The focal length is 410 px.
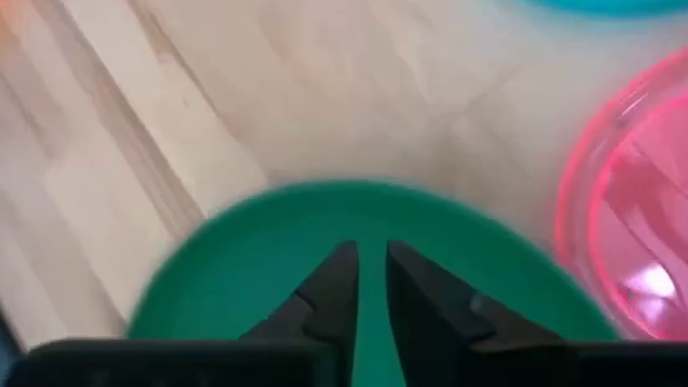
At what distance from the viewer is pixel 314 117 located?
0.686ft

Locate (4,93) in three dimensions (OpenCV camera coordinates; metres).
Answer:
(-0.225, -0.066, 0.257)

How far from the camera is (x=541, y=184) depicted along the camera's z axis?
0.186 meters

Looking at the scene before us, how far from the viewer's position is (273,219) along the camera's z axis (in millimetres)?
199

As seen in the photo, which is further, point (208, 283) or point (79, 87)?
point (79, 87)

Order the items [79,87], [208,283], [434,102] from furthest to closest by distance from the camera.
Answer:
[79,87] → [208,283] → [434,102]

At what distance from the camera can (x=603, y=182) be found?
18.0 cm

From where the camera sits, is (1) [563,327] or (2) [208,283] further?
(2) [208,283]

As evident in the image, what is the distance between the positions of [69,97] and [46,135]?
31 mm

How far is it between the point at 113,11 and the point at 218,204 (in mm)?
131

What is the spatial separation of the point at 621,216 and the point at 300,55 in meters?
0.166

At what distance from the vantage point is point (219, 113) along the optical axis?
22.2 centimetres

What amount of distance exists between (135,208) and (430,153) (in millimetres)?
176

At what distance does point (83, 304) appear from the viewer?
0.260 meters

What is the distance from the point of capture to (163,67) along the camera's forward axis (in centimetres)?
22.7

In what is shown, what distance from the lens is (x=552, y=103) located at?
18.2 cm

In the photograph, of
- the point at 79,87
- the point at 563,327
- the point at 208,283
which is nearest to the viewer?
the point at 563,327

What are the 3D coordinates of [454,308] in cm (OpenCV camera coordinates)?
(1.8, 1.9, 6.9)

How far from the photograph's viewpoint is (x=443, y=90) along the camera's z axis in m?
0.193

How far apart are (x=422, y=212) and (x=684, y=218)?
108mm

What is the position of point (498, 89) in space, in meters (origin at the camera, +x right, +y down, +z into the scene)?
(0.070, -0.048, 0.187)

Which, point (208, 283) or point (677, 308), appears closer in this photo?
point (677, 308)

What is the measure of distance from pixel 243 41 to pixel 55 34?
0.428 ft
